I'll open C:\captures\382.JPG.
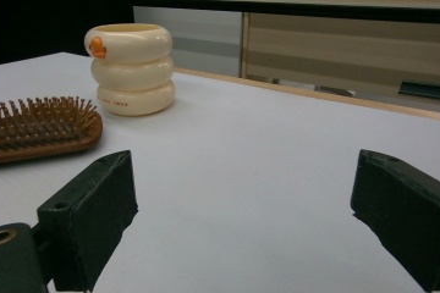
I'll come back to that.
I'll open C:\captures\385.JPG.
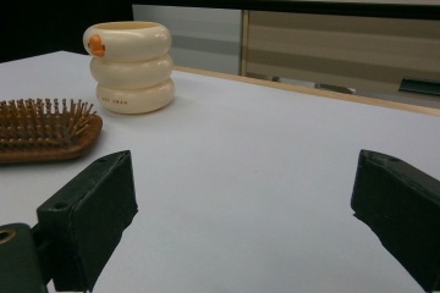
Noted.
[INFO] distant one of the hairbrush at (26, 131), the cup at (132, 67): cup
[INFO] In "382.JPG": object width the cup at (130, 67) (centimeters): 10
